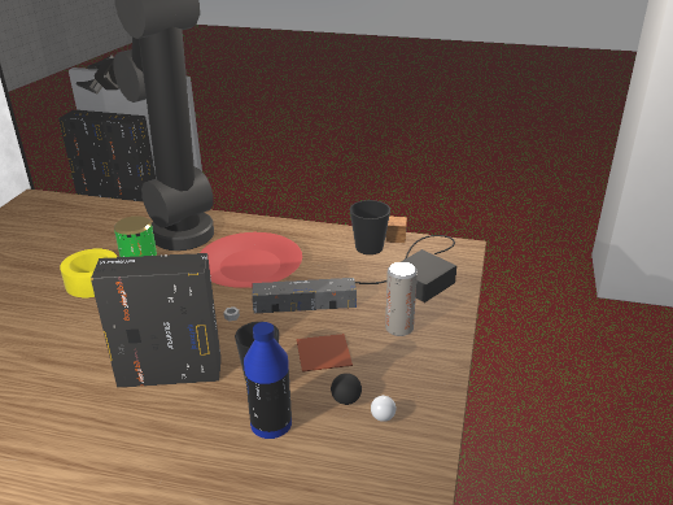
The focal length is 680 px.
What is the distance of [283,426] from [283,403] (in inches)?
1.83

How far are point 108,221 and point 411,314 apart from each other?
0.82 metres

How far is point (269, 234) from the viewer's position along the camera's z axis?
153.6 cm

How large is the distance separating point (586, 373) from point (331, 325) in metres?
1.14

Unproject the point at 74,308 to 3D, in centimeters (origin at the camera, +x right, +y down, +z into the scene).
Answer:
(-51.2, 10.9, 133.6)

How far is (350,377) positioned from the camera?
1.08 m

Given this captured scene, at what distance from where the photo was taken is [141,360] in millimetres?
1113

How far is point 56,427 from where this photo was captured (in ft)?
3.49

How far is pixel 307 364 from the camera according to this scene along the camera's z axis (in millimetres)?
1181

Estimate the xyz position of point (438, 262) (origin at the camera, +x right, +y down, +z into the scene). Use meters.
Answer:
(0.210, 0.021, 1.382)

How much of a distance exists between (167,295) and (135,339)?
10.3 centimetres

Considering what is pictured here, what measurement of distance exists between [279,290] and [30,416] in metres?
0.47

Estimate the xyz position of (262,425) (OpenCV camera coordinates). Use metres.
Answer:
(-0.112, 0.261, 1.023)

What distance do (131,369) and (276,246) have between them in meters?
0.48

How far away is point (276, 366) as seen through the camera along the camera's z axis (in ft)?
3.19

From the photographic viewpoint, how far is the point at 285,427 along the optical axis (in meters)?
1.04

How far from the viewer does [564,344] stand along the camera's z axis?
2.19 meters

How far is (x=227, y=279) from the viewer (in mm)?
1404
